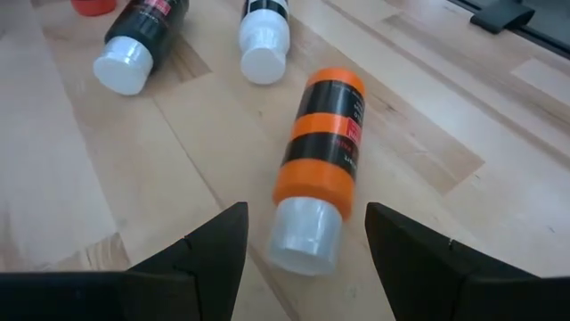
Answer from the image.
The real-world width of the orange bottle at [313, 191] is close to 0.03 m.
The scene depth at the white bottle at [264, 30] is 0.17 m.
The Euclidean distance from the white bottle at [264, 30] to the white cap at [305, 234] measures 0.13 m.
